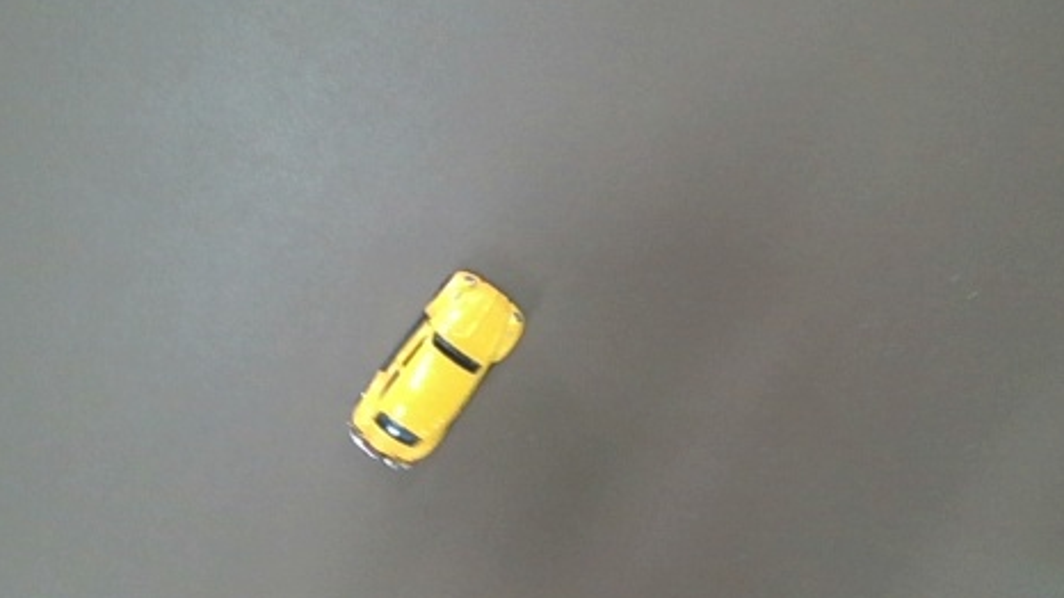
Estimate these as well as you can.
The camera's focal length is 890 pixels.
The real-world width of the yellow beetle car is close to 4.5 centimeters.
